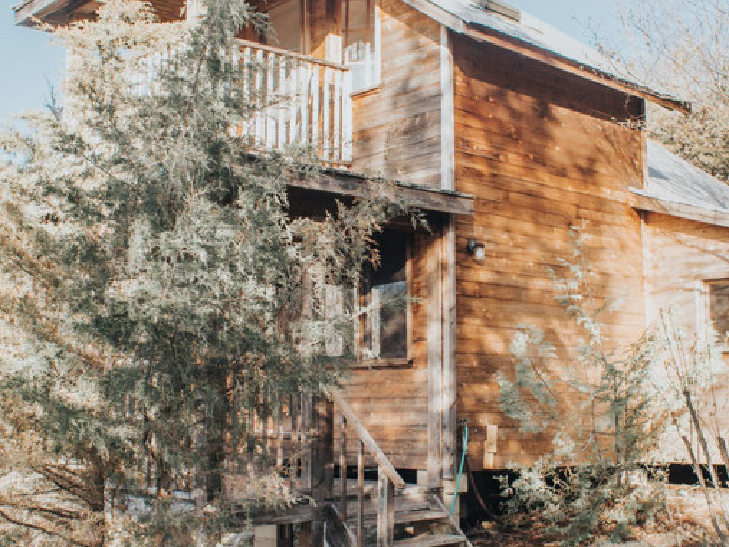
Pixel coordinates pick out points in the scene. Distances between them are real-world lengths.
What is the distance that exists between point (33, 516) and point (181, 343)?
1.96m

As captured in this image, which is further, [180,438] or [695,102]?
[695,102]

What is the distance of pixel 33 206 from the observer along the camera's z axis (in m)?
6.38

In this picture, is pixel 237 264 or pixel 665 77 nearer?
pixel 237 264

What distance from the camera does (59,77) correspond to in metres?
6.93

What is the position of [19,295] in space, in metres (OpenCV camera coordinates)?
(-2.41, 0.16, 6.26)

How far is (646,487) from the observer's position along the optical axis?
27.4 feet

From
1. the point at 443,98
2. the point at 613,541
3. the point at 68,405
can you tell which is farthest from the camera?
the point at 443,98

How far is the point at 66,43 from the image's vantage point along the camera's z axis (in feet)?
22.7

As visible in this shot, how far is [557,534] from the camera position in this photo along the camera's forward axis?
9126 mm

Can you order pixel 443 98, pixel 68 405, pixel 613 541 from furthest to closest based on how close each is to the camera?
pixel 443 98 → pixel 613 541 → pixel 68 405

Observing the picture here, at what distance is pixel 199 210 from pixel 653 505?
523 cm

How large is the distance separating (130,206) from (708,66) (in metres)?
7.74

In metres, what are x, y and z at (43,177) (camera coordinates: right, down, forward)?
(-2.20, -0.66, 6.12)

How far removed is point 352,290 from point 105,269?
2830mm

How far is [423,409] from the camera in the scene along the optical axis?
9.71m

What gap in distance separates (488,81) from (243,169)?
16.9 feet

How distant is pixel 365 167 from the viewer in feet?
35.3

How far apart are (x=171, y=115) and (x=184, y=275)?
123cm

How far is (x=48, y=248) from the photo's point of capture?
6123 mm

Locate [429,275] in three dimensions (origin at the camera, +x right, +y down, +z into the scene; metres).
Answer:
(0.72, 0.02, 9.72)

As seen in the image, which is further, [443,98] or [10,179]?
[443,98]

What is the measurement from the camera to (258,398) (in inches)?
245
